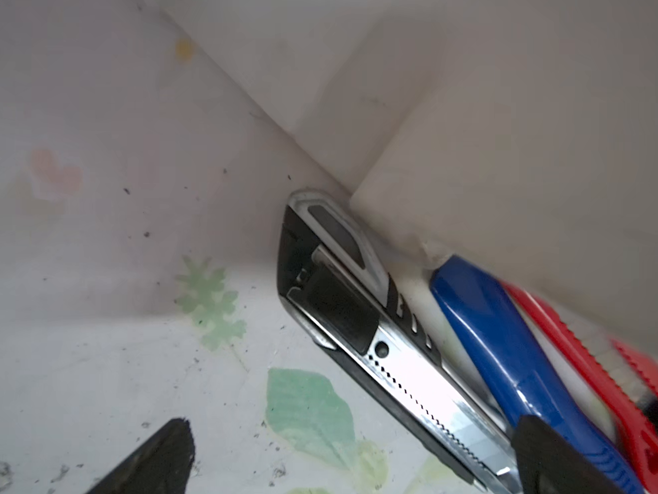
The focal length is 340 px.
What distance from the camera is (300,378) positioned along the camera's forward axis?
137 mm

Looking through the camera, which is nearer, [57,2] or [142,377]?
[57,2]

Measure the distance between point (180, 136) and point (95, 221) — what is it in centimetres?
4.1

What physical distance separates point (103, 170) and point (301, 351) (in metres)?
0.092

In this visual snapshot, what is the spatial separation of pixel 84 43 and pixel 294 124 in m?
0.070

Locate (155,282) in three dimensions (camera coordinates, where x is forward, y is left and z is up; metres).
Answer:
(0.129, 0.063, -0.012)

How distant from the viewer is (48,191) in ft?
0.404

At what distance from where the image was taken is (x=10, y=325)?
131mm

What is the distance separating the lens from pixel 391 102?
12.1cm

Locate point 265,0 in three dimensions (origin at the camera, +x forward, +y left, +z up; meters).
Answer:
(0.115, 0.020, 0.077)

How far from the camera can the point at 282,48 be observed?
0.384 ft

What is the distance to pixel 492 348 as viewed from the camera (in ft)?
0.420

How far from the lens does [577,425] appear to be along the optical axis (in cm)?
13.3

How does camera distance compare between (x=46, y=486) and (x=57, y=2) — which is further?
(x=46, y=486)

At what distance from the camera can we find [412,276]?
0.131 meters

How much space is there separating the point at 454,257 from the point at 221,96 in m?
0.100

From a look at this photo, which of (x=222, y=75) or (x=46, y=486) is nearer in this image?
(x=222, y=75)
